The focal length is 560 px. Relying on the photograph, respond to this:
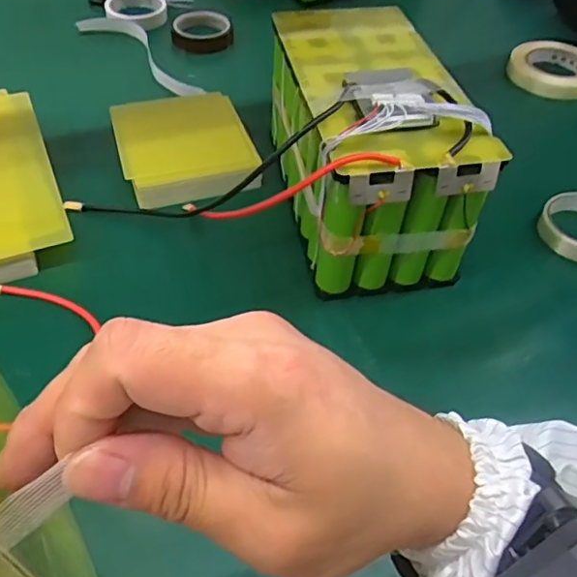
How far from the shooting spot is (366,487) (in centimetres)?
15.5

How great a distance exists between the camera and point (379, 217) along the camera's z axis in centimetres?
45.3

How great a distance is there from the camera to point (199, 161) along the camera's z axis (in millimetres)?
603

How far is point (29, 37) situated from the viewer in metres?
0.813

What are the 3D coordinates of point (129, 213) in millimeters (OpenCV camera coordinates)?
(-167, -79, 584)

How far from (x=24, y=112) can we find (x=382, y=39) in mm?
402

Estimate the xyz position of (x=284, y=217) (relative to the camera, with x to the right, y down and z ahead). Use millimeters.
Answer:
(-5, -73, 577)

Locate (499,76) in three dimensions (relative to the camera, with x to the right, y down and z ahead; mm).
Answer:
(299, -300, 800)

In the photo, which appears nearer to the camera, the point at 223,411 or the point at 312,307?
the point at 223,411

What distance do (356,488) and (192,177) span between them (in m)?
0.491

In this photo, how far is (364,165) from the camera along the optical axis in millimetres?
410

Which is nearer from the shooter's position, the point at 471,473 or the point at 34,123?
the point at 471,473

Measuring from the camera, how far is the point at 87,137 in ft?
2.092

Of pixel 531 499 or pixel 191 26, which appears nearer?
pixel 531 499

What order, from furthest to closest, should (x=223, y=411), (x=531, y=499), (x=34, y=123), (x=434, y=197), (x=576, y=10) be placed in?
(x=576, y=10)
(x=34, y=123)
(x=434, y=197)
(x=531, y=499)
(x=223, y=411)

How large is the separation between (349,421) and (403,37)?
491 millimetres

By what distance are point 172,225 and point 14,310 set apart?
0.179 meters

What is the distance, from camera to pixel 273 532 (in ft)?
0.496

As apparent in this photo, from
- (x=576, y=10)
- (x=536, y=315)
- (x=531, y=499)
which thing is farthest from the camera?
(x=576, y=10)

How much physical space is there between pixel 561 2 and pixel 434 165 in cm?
56.9

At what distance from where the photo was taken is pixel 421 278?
52.7 cm

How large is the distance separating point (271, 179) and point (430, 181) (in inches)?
8.70

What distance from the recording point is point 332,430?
15.2cm
